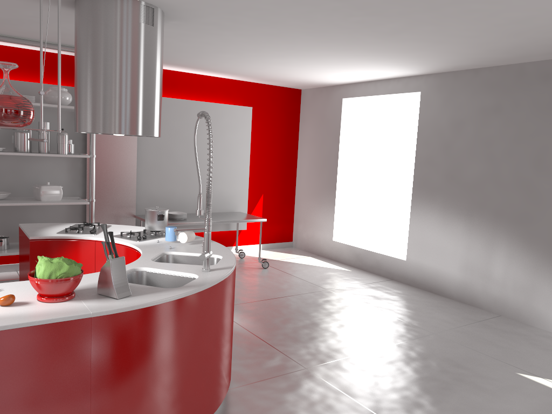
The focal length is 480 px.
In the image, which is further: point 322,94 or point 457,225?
point 322,94

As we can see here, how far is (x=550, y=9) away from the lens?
10.2ft

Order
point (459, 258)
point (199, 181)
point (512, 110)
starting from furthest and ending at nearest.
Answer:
point (459, 258) → point (512, 110) → point (199, 181)

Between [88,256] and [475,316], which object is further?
[475,316]

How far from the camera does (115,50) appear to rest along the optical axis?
337 cm

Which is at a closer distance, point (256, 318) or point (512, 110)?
point (256, 318)

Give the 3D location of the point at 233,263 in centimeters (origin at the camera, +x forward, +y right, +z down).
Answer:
(298, -26, 35)

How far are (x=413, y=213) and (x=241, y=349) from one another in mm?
3090

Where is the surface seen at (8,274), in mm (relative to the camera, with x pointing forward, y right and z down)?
(5569, -3118, 782)

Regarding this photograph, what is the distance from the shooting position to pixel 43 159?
17.9 ft

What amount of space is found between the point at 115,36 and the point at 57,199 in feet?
8.20

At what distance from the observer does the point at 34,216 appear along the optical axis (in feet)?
18.0

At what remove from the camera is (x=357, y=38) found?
4.14m

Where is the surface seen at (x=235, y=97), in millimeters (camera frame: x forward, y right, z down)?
(7090, -596, -1619)

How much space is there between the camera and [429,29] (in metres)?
3.76

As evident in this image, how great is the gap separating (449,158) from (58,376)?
4.74 m

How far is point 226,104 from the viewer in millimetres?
6679

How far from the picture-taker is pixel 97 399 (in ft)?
6.77

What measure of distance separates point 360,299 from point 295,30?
2.94m

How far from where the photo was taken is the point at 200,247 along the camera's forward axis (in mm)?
3407

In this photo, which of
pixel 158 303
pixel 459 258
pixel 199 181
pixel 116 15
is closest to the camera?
pixel 158 303

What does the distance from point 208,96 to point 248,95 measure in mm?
667

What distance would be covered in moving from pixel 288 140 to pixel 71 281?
19.4 feet
